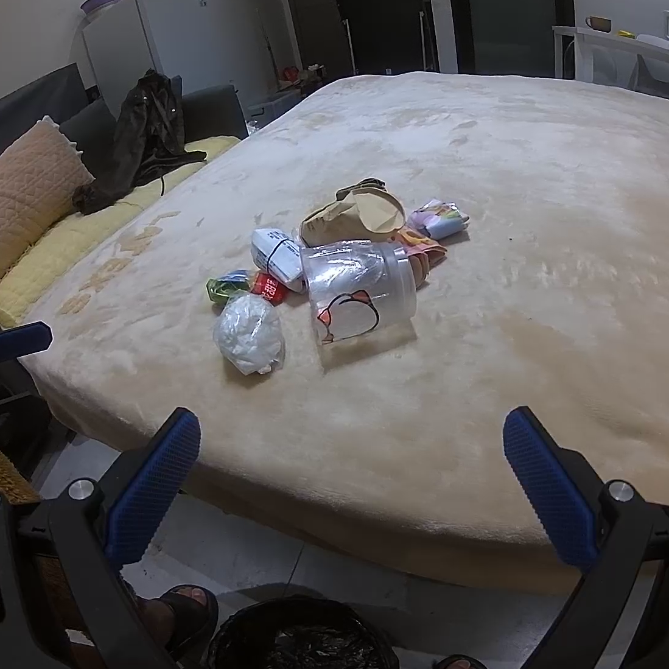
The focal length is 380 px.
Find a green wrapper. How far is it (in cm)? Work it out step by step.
Location: (225, 285)
Edges: (208, 295), (251, 280)
Apparent size = √((251 − 208)² + (295 − 280)²) = 46 px
Physical size ≈ 4.1 cm
Distance from the camera = focal length × physical size ÷ apparent size = 380 × 4.1 ÷ 46 = 33.9 cm
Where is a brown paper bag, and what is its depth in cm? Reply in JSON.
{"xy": [352, 216], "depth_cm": 26.7}
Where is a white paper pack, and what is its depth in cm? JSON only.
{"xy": [276, 252], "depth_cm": 32.5}
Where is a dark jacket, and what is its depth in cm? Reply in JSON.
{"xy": [146, 137], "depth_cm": 114.1}
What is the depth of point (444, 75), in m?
1.091
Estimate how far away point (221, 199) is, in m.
0.537
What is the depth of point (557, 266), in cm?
30.5
